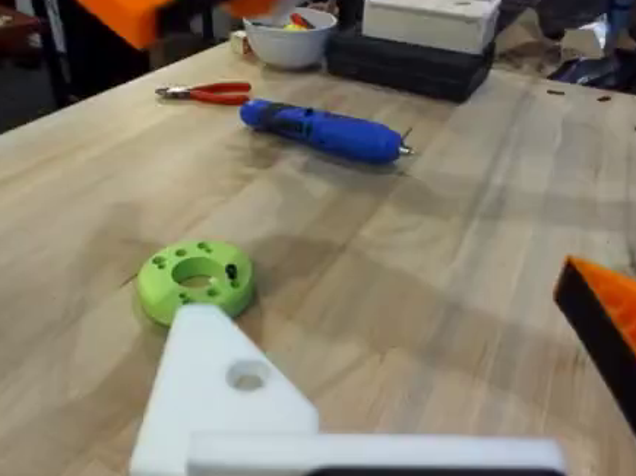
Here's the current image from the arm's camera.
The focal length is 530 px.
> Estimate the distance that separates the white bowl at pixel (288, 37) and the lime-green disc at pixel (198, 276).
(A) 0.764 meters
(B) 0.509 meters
B
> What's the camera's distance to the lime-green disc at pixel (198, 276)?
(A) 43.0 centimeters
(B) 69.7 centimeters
A
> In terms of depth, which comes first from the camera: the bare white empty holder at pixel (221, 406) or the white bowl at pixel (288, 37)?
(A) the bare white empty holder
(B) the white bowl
A
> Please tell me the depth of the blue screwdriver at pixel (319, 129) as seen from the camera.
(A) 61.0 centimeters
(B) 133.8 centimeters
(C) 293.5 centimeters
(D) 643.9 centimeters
A
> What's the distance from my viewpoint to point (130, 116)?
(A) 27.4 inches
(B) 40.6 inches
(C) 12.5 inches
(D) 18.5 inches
A
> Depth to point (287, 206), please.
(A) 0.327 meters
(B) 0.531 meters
B
